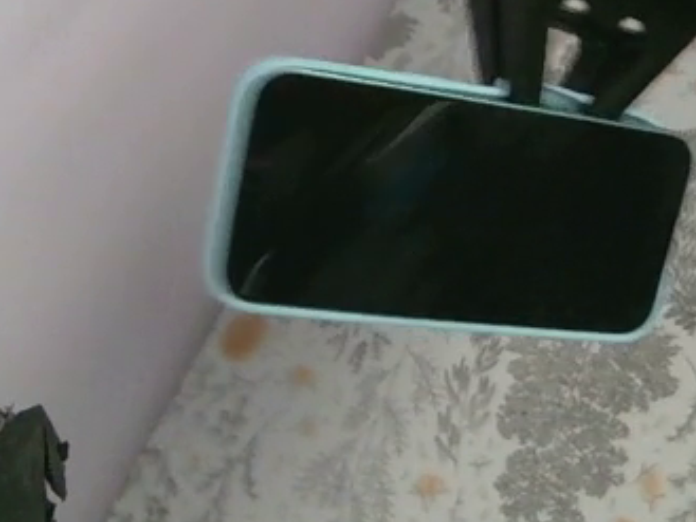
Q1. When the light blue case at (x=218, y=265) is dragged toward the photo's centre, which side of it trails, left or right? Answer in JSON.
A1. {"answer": "left"}

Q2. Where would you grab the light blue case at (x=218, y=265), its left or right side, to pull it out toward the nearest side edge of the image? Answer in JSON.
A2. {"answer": "left"}

